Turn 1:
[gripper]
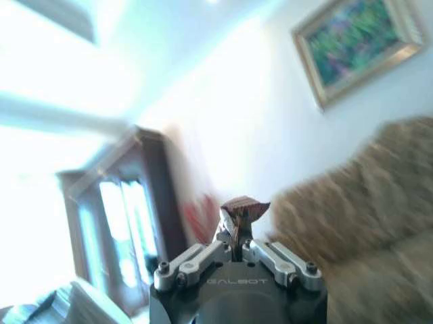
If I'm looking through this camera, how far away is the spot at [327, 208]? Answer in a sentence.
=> The spot at [327, 208] lies at roughly 5.5 feet from the camera.
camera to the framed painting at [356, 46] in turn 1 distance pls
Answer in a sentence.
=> Judging by eye, the framed painting at [356, 46] in turn 1 is 6.1 feet from the camera.
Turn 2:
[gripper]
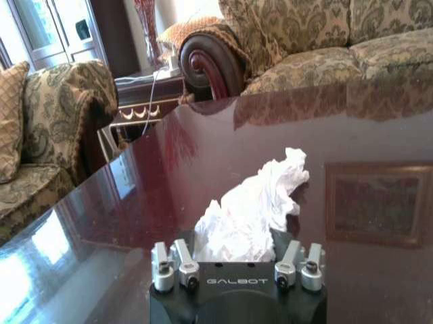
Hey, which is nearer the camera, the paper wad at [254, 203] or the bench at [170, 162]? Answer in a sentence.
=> Between the paper wad at [254, 203] and the bench at [170, 162], the one closer to the camera is the paper wad.
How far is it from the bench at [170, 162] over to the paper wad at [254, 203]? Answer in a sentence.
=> From the bench at [170, 162] to the paper wad at [254, 203] it is 0.7 feet.
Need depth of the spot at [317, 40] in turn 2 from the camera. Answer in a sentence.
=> The spot at [317, 40] in turn 2 sits 4.4 feet from the camera.
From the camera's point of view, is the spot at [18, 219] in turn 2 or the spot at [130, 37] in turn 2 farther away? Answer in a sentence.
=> Of the two, the spot at [130, 37] in turn 2 and the spot at [18, 219] in turn 2, the farther is the spot at [130, 37] in turn 2.
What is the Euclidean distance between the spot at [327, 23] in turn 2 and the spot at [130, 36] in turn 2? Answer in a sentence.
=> The distance from the spot at [327, 23] in turn 2 to the spot at [130, 36] in turn 2 is 6.0 feet.
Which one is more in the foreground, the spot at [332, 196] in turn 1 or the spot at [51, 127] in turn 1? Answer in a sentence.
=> Of the spot at [332, 196] in turn 1 and the spot at [51, 127] in turn 1, the lower depth value goes to the spot at [332, 196] in turn 1.
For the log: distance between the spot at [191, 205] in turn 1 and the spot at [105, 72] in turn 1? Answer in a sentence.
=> The straight-line distance between the spot at [191, 205] in turn 1 and the spot at [105, 72] in turn 1 is 4.7 feet.
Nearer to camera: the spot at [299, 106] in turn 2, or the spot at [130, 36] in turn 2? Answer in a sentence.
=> Weighing the spot at [299, 106] in turn 2 against the spot at [130, 36] in turn 2 for camera distance, the nearer is the spot at [299, 106] in turn 2.
